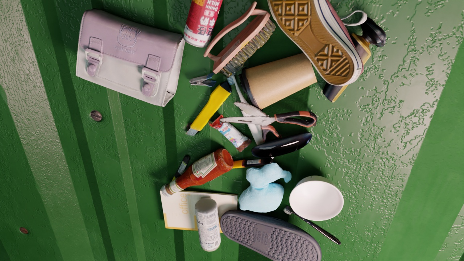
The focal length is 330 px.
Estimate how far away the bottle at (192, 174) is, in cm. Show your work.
Opposite edges: (161, 192), (231, 156)
True size across the line of sight ≈ 19.3 cm
Size in pixels = √((231 − 161)² + (192 − 156)²) = 79 px
Depth = focal length × true size ÷ size in pixels = 330 × 19.3 ÷ 79 = 80.6 cm
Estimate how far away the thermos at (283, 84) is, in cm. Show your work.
Opposite edges: (246, 92), (310, 61)
True size across the line of sight ≈ 13.8 cm
Size in pixels = √((310 − 246)² + (92 − 61)²) = 71 px
Depth = focal length × true size ÷ size in pixels = 330 × 13.8 ÷ 71 = 64.1 cm
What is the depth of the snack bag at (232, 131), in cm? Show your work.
Opposite edges: (215, 119), (246, 147)
True size across the line of sight ≈ 9.5 cm
Size in pixels = √((246 − 215)² + (147 − 119)²) = 42 px
Depth = focal length × true size ÷ size in pixels = 330 × 9.5 ÷ 42 = 74.6 cm
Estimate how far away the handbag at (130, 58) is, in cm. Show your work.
Opposite edges: (78, 42), (179, 73)
True size across the line of sight ≈ 21.5 cm
Size in pixels = √((179 − 78)² + (73 − 42)²) = 106 px
Depth = focal length × true size ÷ size in pixels = 330 × 21.5 ÷ 106 = 66.9 cm
